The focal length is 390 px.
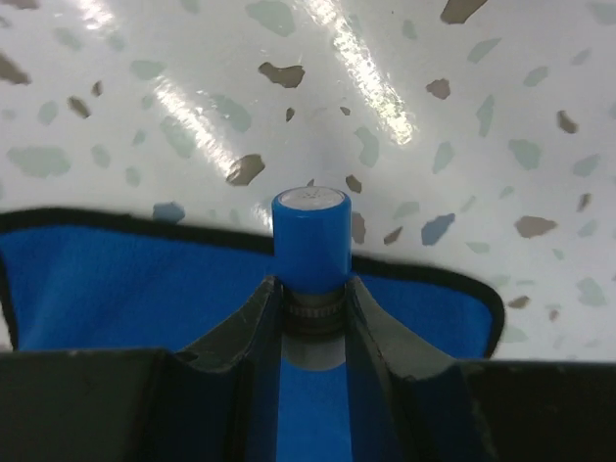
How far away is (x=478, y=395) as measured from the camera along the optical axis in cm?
3.3

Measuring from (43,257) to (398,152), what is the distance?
7.33 inches

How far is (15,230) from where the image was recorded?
19.2 centimetres

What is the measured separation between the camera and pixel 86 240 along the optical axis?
19.5 centimetres

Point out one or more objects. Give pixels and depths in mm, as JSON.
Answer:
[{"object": "blue-grey stub", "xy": [310, 233], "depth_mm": 121}, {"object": "blue cloth", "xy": [114, 292], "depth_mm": 207}]

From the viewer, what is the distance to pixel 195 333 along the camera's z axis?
0.719 ft

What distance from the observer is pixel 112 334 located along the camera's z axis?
0.218 m

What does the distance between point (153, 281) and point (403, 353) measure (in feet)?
0.539

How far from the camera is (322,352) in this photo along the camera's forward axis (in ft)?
0.454

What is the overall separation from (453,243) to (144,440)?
0.194 metres

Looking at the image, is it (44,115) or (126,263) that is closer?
(44,115)

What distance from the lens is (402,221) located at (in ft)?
0.655

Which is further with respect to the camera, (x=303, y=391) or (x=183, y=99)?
(x=303, y=391)

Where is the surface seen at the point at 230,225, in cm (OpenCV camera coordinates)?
(-4.0, -0.3, 19.9)

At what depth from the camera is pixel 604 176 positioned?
19.1cm

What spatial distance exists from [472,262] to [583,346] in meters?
0.103

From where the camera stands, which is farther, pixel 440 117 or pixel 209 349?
pixel 440 117

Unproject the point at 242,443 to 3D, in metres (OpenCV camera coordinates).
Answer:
(-0.011, 0.036, 0.065)
